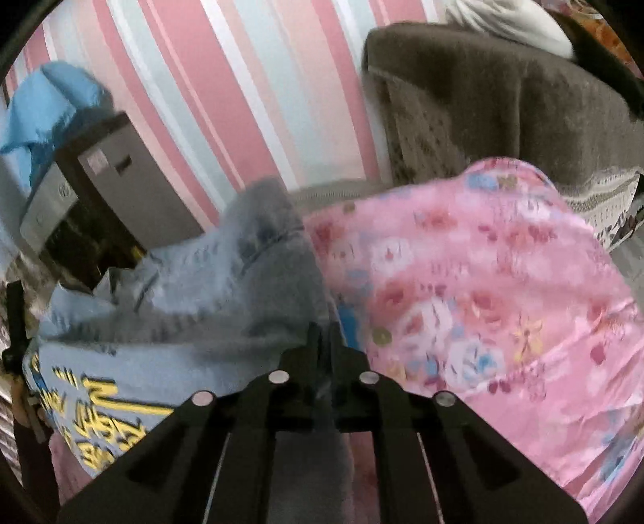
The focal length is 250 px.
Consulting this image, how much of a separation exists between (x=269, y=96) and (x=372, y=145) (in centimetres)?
31.8

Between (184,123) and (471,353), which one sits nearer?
(471,353)

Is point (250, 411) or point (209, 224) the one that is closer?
point (250, 411)

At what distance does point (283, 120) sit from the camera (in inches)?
22.31

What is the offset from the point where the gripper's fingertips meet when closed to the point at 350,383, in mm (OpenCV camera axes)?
(8, 5, -50)

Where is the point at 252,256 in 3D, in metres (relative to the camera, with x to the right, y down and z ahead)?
(-0.049, -0.006, 0.168)

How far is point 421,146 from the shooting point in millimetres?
445

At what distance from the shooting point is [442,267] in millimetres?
170

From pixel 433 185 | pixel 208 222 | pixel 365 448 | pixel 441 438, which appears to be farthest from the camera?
pixel 208 222

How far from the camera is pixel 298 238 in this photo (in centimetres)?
16.7

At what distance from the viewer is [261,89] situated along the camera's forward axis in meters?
0.49

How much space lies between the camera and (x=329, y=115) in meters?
0.57

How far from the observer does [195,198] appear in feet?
2.28

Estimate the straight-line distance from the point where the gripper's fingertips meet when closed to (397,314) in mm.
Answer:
59

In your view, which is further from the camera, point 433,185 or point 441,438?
point 433,185

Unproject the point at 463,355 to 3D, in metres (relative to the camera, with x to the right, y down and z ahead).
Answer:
(0.085, 0.054, 0.124)

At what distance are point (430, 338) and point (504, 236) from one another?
0.12m

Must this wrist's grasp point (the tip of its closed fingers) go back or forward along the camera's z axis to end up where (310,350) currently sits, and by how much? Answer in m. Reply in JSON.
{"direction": "back", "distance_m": 0.033}

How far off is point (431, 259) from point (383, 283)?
0.04 m

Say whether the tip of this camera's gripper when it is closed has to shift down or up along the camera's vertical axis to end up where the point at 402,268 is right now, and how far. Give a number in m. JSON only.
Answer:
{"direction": "up", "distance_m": 0.034}

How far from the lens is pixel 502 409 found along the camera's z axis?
9.4cm

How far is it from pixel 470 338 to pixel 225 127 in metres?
0.69

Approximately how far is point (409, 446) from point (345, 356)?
49mm

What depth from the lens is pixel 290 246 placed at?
16.3cm

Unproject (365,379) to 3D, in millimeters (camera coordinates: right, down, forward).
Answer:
(15, 39, 77)

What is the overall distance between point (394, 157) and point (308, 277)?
63.1 centimetres

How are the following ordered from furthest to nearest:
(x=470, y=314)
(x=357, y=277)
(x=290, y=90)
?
(x=290, y=90), (x=357, y=277), (x=470, y=314)
